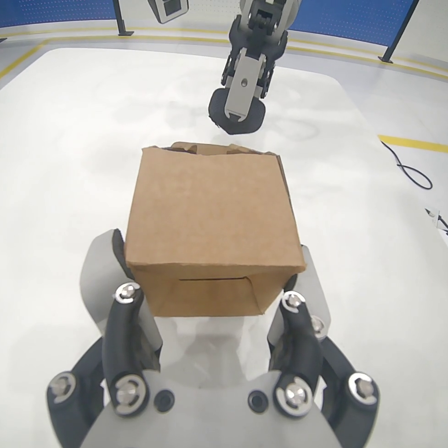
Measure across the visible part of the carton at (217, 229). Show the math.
Actual size ≈ 7.9 cm
Opposite edges: (127, 229), (297, 229)
Apparent size = 297 - 127 = 170 px
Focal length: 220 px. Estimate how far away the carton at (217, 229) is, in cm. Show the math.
Distance from the camera = focal length × actual size / apparent size = 220 × 7.9 / 170 = 10.2 cm
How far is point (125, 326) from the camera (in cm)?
7.4
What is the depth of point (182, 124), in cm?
29.2
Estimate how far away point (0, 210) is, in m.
0.20
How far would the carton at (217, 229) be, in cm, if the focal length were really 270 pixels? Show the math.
Distance from the camera = focal length × actual size / apparent size = 270 × 7.9 / 170 = 12.5 cm
